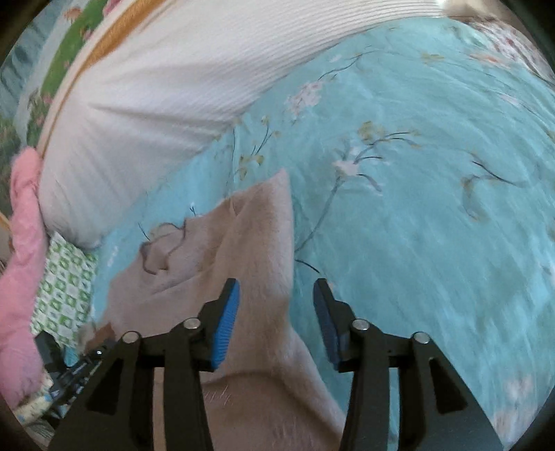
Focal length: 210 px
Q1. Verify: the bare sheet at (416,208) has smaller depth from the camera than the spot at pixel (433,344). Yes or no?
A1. No.

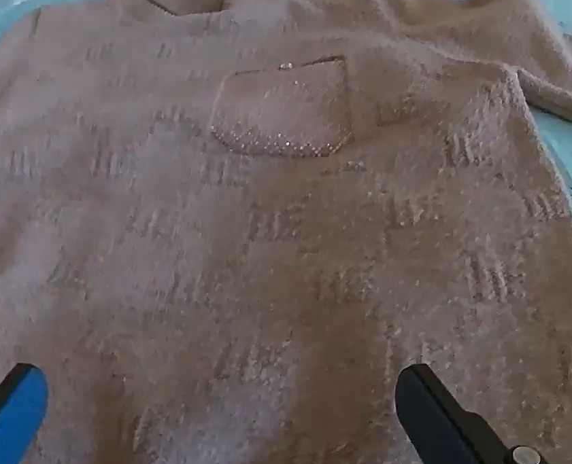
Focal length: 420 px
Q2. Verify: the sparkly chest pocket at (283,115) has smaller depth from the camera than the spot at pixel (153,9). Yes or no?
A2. Yes.

